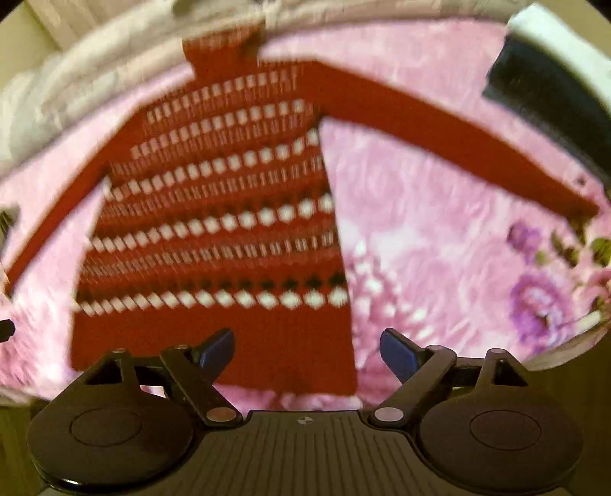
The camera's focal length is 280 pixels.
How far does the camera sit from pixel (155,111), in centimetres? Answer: 44.0 centimetres
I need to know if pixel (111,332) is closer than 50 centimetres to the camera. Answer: yes
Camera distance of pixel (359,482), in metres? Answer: 0.037 metres
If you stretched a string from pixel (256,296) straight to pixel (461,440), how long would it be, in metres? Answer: 0.259 metres
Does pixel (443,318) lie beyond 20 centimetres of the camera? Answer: yes
